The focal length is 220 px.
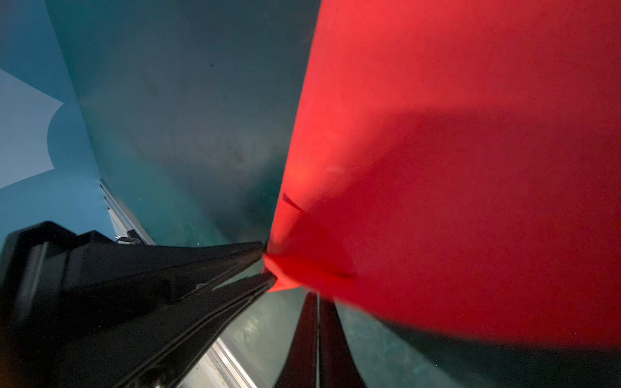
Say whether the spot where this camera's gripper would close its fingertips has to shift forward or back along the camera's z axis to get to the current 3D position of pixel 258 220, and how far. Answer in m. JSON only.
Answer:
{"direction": "forward", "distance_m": 0.039}

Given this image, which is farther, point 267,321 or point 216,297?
point 267,321

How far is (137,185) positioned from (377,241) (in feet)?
1.17

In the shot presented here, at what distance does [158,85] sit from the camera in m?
0.17

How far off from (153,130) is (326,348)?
22.3 centimetres

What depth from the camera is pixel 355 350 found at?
10.9cm

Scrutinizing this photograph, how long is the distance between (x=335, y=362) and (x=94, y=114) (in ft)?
1.67

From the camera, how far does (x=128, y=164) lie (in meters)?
0.31

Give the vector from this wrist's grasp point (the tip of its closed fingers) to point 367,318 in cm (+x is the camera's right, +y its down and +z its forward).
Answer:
(2.6, 0.8, 0.4)

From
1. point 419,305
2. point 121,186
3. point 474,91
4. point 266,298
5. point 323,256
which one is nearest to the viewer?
point 474,91

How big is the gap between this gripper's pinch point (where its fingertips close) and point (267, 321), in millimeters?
89

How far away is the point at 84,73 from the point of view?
0.33m

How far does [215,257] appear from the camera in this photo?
4.57 inches

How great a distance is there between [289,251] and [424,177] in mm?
76

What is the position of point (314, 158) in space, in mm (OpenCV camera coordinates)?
(1, -8, 87)

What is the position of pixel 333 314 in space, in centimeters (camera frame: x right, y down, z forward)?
(0.8, 4.5, 7.7)

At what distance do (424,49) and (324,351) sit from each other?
8.2 cm

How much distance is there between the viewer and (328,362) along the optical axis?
0.06 metres

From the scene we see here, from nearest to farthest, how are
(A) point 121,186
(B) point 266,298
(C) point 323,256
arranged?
(C) point 323,256, (B) point 266,298, (A) point 121,186

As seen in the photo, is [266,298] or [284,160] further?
[266,298]

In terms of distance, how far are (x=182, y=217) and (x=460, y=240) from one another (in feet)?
0.76

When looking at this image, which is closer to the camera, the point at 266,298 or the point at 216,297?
the point at 216,297

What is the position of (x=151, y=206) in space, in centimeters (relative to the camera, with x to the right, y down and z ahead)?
(-21.5, 3.3, 29.0)

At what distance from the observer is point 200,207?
185mm

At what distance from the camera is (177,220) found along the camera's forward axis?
0.23 m

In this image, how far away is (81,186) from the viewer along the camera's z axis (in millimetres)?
491

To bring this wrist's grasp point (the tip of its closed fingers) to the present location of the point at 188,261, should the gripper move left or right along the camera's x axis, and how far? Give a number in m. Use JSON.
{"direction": "left", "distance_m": 0.064}
